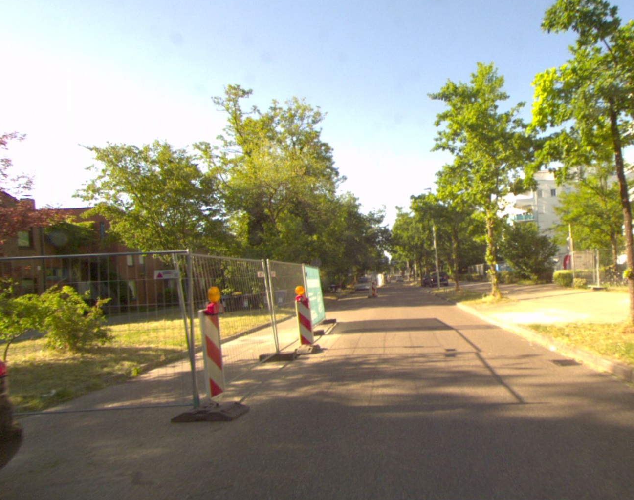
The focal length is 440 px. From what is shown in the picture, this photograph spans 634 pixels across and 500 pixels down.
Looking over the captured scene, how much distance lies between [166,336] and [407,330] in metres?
8.52

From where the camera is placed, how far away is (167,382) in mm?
8867

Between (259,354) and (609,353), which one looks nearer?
(609,353)

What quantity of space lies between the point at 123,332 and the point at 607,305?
18.0m

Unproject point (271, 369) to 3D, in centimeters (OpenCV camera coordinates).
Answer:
(-79, 232, 882)

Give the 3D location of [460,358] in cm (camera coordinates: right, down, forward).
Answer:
(274, 207, 798)

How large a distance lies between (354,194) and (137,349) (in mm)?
53070

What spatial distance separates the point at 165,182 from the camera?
2597 centimetres

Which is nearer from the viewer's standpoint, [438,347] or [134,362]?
[438,347]

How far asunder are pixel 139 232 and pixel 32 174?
55.2 ft

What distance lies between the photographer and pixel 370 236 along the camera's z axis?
62763mm

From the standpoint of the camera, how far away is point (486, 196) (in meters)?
18.9

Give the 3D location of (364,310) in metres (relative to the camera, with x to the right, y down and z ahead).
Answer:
(2.45, 2.93, 21.22)

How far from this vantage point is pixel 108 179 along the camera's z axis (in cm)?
2490

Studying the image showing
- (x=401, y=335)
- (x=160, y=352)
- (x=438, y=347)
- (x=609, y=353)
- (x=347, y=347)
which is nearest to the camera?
(x=609, y=353)

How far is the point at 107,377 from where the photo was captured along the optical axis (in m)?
9.27

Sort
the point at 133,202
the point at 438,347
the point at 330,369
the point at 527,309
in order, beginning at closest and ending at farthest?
the point at 330,369
the point at 438,347
the point at 527,309
the point at 133,202

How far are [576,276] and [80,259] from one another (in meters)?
34.6

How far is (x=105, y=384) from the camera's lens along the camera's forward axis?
885cm

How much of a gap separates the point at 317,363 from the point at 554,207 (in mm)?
74513

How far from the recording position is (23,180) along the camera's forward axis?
31.8 feet

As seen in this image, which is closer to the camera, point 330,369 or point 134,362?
point 330,369

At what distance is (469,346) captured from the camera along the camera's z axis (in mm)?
9273
